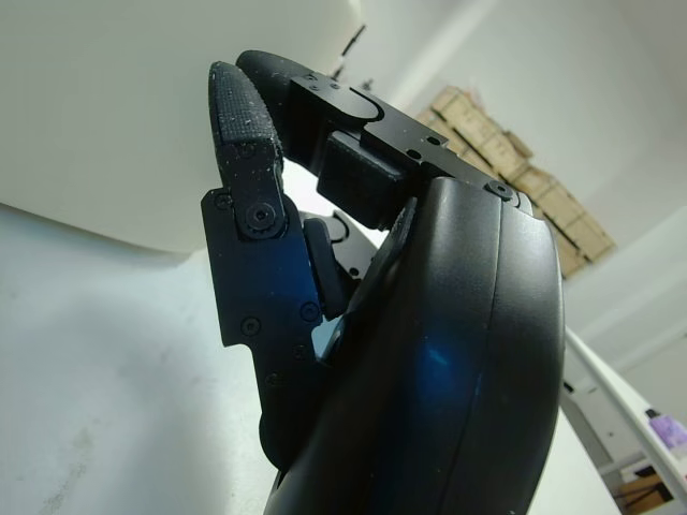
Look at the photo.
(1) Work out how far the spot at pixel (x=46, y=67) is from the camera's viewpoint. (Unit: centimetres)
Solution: 13.0 cm.
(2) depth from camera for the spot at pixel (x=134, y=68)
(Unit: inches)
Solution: 5.6 in.
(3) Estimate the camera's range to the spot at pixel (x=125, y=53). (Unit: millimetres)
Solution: 136 mm.
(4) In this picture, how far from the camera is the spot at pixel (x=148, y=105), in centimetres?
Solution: 15.4 cm.
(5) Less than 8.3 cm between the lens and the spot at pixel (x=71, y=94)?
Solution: No.
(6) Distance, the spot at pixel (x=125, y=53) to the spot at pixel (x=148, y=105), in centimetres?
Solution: 2.3 cm.
